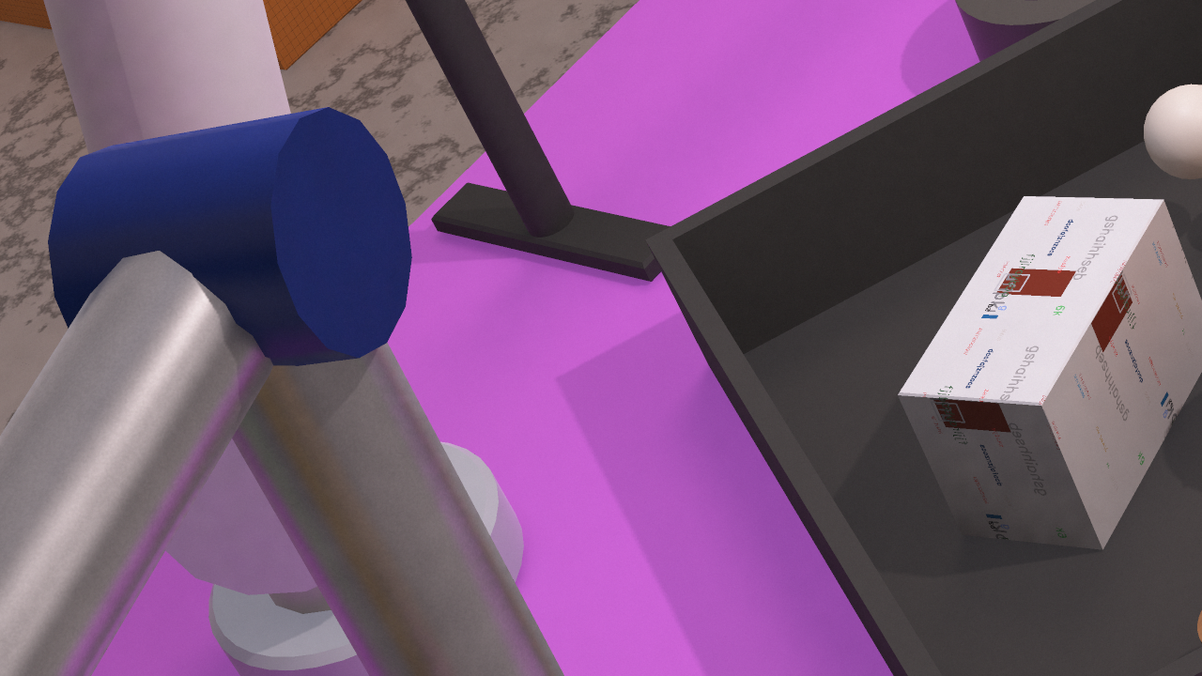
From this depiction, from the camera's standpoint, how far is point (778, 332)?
1.358 m

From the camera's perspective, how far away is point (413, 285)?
4.996 feet

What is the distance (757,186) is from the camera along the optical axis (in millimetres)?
1324

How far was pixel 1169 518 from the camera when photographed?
116.4cm

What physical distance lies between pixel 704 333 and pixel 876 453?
8.9cm

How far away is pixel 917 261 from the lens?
4.459 ft

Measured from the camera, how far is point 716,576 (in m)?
1.252

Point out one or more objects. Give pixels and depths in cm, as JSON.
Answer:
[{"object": "box", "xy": [1068, 343], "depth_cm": 114.3}]

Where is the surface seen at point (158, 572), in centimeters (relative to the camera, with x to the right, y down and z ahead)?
(-20.9, 11.1, 141.9)

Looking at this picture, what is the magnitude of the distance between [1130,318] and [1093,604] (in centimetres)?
11.4

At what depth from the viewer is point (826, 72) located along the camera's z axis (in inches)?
59.81

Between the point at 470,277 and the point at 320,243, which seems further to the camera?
the point at 470,277

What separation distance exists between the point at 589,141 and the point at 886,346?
29.5 cm

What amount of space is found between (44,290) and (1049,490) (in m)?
2.592

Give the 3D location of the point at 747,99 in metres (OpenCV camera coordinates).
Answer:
(0.074, -0.122, 1.531)

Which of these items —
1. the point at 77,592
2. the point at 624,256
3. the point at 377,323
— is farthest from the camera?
the point at 624,256

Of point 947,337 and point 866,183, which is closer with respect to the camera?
point 947,337

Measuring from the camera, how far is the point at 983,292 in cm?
118.8
